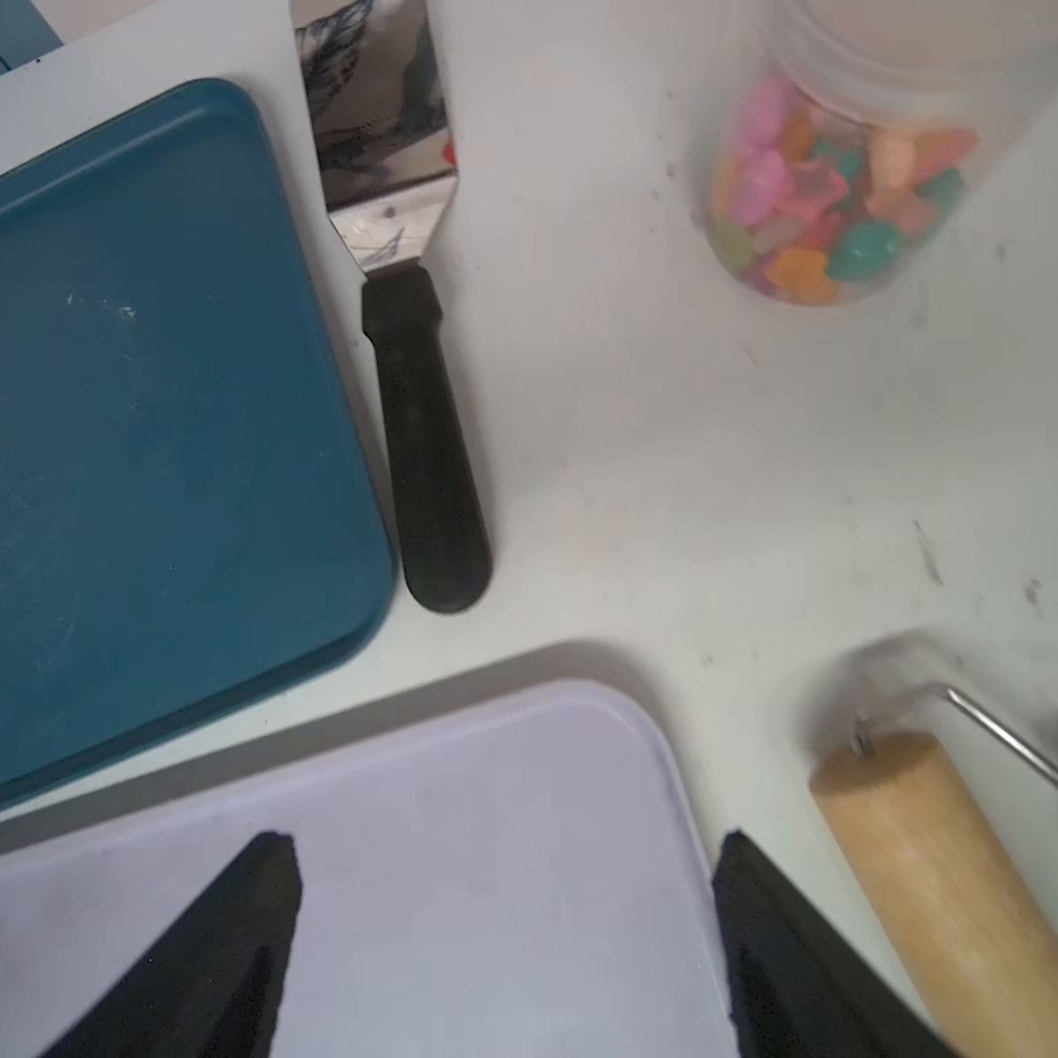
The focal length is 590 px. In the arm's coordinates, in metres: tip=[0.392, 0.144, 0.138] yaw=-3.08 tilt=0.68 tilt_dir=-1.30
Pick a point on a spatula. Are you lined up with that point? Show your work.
Spatula: at (428, 440)
Where the gripper would land if lowered straight down: (557, 747)
Gap right in the picture ≈ -0.046 m
Gap up in the picture ≈ 0.104 m
Picture right, in the arm's axes = (cos(yaw), sin(yaw)) = (cos(-3.08), sin(-3.08)) = (-0.998, -0.062)
Picture up, in the arm's axes = (-sin(yaw), cos(yaw)) = (0.062, -0.998)
Move = gap right × picture right + gap up × picture up = -0.046 × (-0.998, -0.062) + 0.104 × (0.062, -0.998) = (0.052, -0.101) m
Goal = tip + move = (0.392, 0.144) + (0.052, -0.101) = (0.444, 0.043) m
Length of the move = √(0.052² + (-0.101)²) = 0.114 m
Lined up (within 0.02 m)? 0.114 ≥ 0.02, so no
